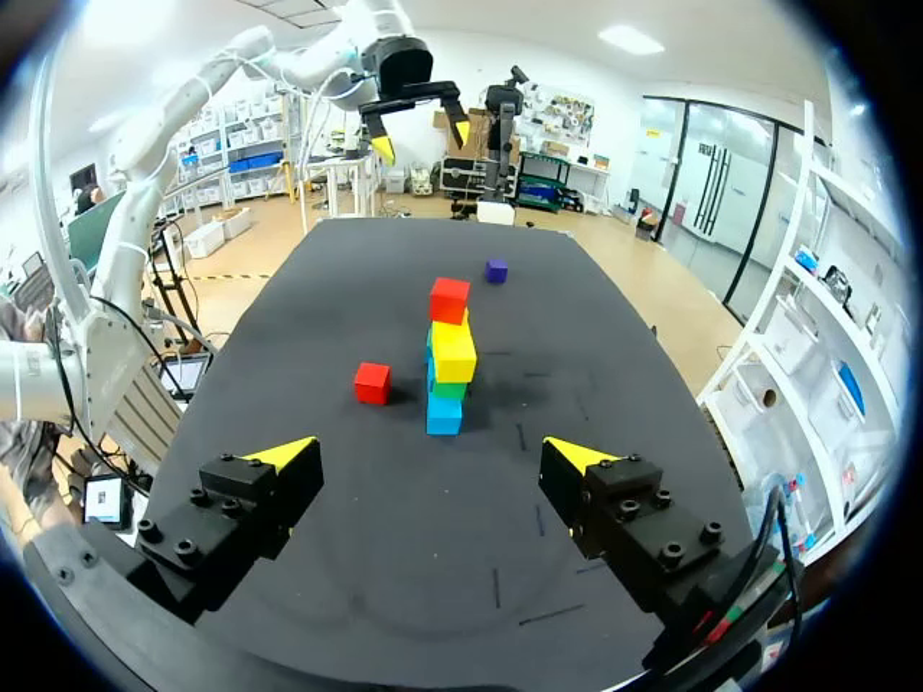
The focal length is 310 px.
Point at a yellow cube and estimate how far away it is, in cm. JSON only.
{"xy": [453, 345], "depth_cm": 25.3}
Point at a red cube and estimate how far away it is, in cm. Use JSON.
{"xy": [450, 291], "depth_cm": 26.2}
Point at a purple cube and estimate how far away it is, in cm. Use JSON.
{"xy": [495, 273], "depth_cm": 50.9}
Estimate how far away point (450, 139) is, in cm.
329.6
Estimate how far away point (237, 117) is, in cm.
268.7
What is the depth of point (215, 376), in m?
0.30
